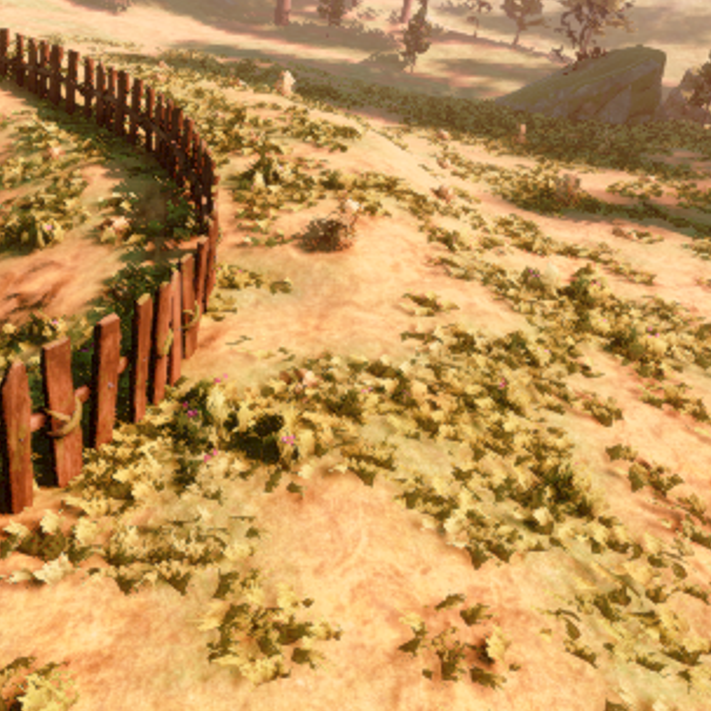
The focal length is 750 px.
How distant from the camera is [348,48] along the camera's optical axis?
4654 cm

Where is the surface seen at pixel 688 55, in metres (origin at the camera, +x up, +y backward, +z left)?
(22.91, -57.53, -24.91)

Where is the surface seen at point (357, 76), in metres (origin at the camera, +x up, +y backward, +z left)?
(15.06, -39.25, -0.04)

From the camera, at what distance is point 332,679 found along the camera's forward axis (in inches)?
201

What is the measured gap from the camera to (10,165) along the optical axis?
1393 cm

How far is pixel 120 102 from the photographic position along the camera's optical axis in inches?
573

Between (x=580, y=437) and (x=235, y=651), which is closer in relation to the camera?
(x=235, y=651)

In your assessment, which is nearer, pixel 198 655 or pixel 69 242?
pixel 198 655

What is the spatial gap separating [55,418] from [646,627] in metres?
4.96

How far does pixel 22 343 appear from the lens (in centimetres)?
966

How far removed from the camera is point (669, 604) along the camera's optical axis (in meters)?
6.57

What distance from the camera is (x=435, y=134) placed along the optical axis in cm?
2537

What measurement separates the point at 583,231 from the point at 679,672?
472 inches

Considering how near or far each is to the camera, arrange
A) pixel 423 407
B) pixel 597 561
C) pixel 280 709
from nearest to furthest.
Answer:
pixel 280 709 < pixel 597 561 < pixel 423 407

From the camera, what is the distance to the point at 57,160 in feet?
45.8

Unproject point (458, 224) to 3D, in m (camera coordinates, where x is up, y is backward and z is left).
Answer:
(2.50, -14.08, -1.87)

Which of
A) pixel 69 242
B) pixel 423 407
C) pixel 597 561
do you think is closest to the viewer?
pixel 597 561

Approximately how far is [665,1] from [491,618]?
241 feet

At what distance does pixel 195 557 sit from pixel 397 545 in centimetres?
165

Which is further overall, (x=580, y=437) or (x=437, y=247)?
(x=437, y=247)

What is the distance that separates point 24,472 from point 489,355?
5.85 m

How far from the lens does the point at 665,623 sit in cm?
626

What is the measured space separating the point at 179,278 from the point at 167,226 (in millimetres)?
4312
